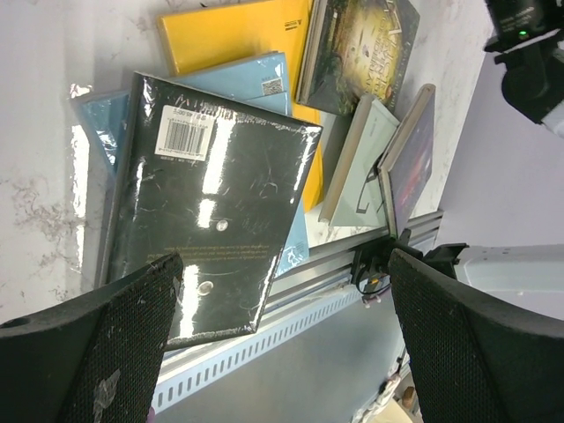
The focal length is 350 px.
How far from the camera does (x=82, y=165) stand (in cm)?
22.5

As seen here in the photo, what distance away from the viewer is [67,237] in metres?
0.233

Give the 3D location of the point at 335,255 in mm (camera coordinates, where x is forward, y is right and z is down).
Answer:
(516, 72, 63)

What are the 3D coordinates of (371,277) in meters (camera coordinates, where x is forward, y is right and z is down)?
(0.613, 0.150, 0.114)

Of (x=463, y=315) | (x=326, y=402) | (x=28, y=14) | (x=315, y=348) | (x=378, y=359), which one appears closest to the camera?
(x=463, y=315)

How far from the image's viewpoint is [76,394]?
0.252ft

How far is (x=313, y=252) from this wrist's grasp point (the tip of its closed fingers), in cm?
32.5

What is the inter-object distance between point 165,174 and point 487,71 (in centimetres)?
77.3

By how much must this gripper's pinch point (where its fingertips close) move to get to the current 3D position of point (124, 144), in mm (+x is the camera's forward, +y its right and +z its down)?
(63, -99, -61)

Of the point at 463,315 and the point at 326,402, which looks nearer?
the point at 463,315

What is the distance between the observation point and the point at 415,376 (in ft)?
0.388

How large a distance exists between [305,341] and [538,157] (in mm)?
610

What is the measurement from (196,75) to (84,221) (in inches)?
5.01

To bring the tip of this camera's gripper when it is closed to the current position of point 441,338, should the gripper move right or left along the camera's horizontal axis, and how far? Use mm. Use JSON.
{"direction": "right", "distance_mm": 46}

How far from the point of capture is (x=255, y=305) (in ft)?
1.100

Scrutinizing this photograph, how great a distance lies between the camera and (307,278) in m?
0.479

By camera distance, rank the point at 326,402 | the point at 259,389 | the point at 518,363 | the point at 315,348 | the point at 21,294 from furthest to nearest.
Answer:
1. the point at 326,402
2. the point at 315,348
3. the point at 259,389
4. the point at 21,294
5. the point at 518,363

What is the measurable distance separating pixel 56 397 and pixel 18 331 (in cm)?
1.6

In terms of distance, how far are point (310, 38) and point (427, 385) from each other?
0.292 meters

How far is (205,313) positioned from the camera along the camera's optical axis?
301mm

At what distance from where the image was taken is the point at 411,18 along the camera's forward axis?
42.8 centimetres

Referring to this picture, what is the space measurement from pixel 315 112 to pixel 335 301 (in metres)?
0.325

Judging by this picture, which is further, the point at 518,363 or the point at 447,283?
the point at 447,283

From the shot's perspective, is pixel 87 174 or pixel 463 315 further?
pixel 87 174

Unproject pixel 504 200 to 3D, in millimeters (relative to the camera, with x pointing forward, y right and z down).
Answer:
(763, 485, -28)

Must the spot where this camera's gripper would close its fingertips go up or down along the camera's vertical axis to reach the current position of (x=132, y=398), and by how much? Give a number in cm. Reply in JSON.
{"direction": "down", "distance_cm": 3.8}

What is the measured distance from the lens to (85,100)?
20.9cm
